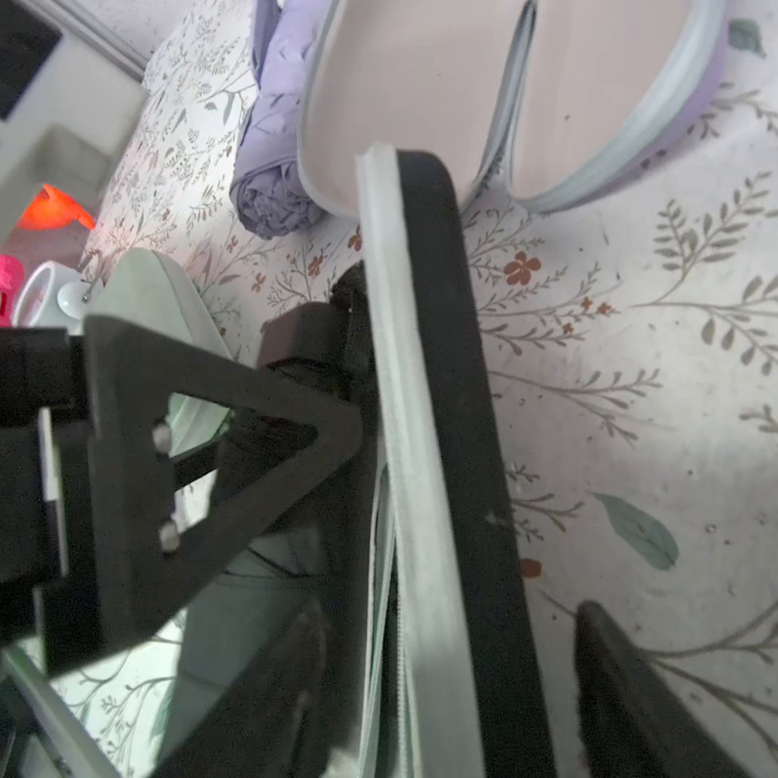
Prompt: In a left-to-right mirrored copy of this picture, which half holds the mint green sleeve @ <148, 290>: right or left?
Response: right

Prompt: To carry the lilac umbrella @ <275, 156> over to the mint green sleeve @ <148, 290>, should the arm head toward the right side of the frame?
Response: no

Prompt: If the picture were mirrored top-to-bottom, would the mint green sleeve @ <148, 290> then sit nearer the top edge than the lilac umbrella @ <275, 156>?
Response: yes

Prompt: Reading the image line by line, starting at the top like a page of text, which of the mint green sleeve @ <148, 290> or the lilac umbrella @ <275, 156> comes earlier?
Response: the lilac umbrella

